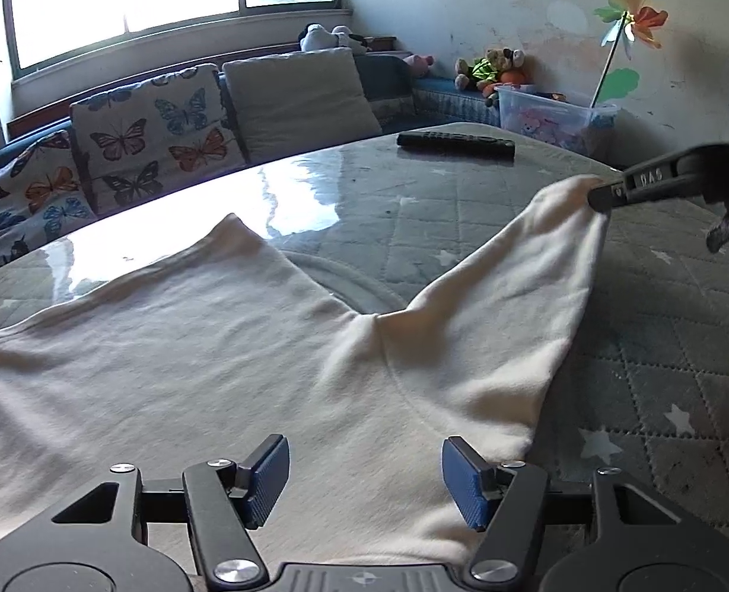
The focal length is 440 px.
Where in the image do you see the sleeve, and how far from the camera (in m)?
[529, 290], 0.285 m

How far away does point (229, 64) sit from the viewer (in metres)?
1.591

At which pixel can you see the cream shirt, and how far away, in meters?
(156, 373), 0.245 meters

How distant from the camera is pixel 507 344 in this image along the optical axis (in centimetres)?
24.4

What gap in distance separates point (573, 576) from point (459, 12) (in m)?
2.366

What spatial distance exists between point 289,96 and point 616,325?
5.769 ft

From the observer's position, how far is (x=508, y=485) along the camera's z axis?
9.2 centimetres

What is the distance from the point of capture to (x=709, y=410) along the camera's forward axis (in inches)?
7.75

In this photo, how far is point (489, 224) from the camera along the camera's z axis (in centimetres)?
38.9

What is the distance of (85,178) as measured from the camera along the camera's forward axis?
4.552 ft

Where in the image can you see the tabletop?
(423, 218)

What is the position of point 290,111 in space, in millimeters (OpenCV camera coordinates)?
(-305, -781, 1727)

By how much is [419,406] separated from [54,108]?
211.2cm

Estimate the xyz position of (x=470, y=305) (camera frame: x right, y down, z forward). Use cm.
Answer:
(6.7, 0.5, 27.6)

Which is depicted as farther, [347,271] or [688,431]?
[347,271]

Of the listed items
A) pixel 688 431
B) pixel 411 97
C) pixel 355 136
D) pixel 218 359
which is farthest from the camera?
pixel 411 97

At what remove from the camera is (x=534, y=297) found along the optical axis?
27.8cm

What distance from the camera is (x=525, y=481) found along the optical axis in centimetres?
8.8

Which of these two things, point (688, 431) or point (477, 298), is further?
point (477, 298)

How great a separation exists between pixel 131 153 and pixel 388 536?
168.1cm
